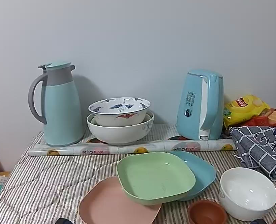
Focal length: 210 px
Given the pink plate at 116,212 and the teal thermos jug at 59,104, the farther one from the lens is the teal thermos jug.
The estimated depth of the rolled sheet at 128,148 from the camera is 543 mm.
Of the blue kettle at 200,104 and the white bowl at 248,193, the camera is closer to the white bowl.
